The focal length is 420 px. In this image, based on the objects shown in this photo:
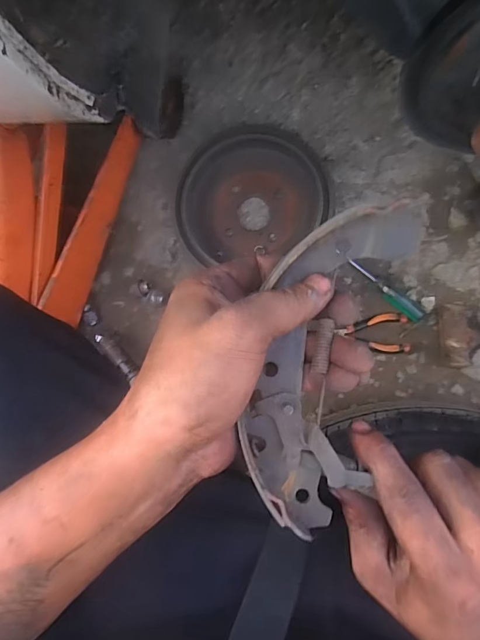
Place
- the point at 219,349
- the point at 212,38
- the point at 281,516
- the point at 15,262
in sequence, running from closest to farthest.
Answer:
the point at 219,349, the point at 281,516, the point at 15,262, the point at 212,38

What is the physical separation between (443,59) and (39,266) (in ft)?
1.636

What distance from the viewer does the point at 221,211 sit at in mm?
655

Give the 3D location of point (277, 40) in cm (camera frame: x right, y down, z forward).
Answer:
(6.1, -45.7, 68.3)

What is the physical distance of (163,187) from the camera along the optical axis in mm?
685

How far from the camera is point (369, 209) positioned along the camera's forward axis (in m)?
0.205

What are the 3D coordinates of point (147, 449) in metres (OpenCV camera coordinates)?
(-0.039, 0.054, 0.174)

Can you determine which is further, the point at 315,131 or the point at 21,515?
the point at 315,131

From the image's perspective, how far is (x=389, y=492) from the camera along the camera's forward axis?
7.74 inches

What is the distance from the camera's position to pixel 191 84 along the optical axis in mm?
690

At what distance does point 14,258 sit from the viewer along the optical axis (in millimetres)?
520

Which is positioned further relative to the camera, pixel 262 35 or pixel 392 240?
pixel 262 35

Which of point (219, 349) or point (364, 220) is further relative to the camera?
point (364, 220)

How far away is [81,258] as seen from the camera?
60.8 centimetres

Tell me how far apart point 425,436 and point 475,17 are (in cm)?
37.0

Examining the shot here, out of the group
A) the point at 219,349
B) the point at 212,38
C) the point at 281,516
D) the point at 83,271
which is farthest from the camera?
the point at 212,38

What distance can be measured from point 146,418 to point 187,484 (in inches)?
1.68

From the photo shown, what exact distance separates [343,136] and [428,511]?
2.009ft

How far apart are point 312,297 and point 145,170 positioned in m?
0.568

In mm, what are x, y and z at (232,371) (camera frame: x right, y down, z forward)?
(-3, 21, 169)

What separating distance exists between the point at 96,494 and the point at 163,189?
58.6 centimetres

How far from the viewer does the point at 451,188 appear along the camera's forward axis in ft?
2.142

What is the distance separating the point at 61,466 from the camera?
188mm
